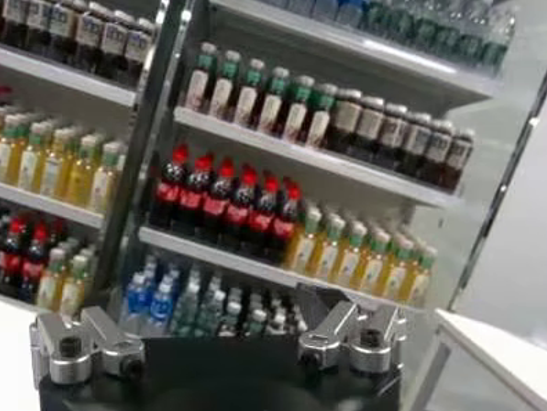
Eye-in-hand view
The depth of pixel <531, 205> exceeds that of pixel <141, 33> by 3 feet.
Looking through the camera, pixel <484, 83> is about 5 feet away.
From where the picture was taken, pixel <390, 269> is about 5 feet away.
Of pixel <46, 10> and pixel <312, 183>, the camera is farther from pixel <312, 183>.
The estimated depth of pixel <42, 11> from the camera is 4 feet.
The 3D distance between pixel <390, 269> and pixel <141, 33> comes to 3 feet.
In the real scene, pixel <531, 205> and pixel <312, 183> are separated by 3 feet, point to point.
